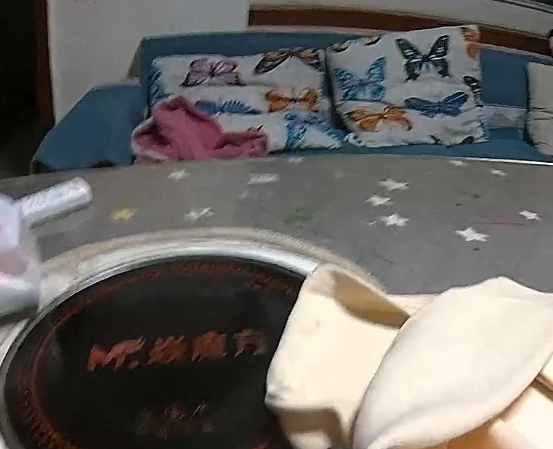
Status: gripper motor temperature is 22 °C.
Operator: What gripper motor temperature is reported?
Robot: 22 °C
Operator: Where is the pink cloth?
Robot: The pink cloth is on the sofa, next to a butterfly-patterned cushion.
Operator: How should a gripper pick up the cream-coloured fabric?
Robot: Pinch a raised fold gently and lift.
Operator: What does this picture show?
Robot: It shows a living room scene with various items on a table in front of a seat with cushions.
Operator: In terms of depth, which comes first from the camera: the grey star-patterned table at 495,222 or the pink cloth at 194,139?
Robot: the grey star-patterned table
